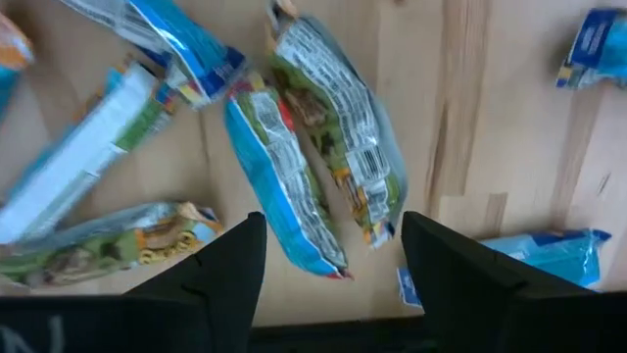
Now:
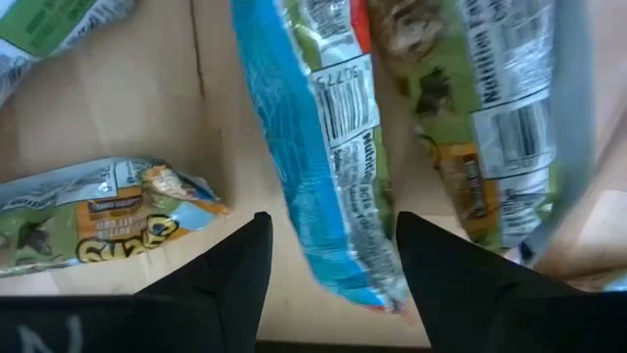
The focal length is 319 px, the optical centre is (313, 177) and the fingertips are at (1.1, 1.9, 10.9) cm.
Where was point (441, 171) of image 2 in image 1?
[338, 184]
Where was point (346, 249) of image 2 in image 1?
[302, 236]
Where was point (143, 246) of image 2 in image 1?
[177, 250]
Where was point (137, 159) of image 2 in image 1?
[167, 201]
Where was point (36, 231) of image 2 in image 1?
[112, 247]
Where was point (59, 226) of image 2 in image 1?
[125, 243]
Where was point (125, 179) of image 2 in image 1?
[162, 213]
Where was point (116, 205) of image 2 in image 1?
[158, 228]
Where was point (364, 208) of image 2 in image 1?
[310, 212]
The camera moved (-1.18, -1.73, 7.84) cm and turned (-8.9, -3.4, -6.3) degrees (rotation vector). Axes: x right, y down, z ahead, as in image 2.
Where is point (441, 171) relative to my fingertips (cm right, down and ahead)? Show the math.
In image 1: (338, 184)
Lens distortion: small
With the camera's turn undone = (338, 184) rotated by (8.9, 3.4, 6.3) degrees = (359, 138)
Disparity in x = 359 - 441 = -82 px
Pixels from centre = 359 - 313 = 46 px
Depth = (focal length · move right - pixels from centre · move ahead) / disparity = (319 · (-1.18) - 46 · 7.84) / (-82) = (-376.42 - 360.64) / (-82) = -737.06 / (-82) = 9.0 cm
Right of the camera = (x - centre x) · depth / focal length = (441 - 313) · 9.0 / 319 = 3.6 cm
Down from the camera = (y - centre y) · depth / focal length = (171 - 177) · 9.0 / 319 = -0.2 cm
Offset = (right, down, depth) - fingertips = (3.6, -0.2, 9.0) - (1.1, 1.9, 10.9) = (2.5, -2.1, -1.9) cm
Between the fingers? no
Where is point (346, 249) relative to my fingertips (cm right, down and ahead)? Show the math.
In image 1: (302, 236)
Lens distortion: small
With the camera's turn undone = (302, 236) rotated by (8.9, 3.4, 6.3) degrees = (317, 185)
Disparity in y = 185 - 249 = -64 px
Pixels from centre = 185 - 177 = 8 px
Depth = (focal length · move down - pixels from centre · move ahead) / disparity = (319 · (-1.73) - 8 · 7.84) / (-64) = (-551.87 - 62.72) / (-64) = -614.59 / (-64) = 9.6 cm
Right of the camera = (x - centre x) · depth / focal length = (346 - 313) · 9.6 / 319 = 1.0 cm
Down from the camera = (y - centre y) · depth / focal length = (249 - 177) · 9.6 / 319 = 2.2 cm
Offset = (right, down, depth) - fingertips = (1.0, 2.2, 9.6) - (1.1, 1.9, 10.9) = (-0.1, 0.3, -1.3) cm
Between the fingers? yes
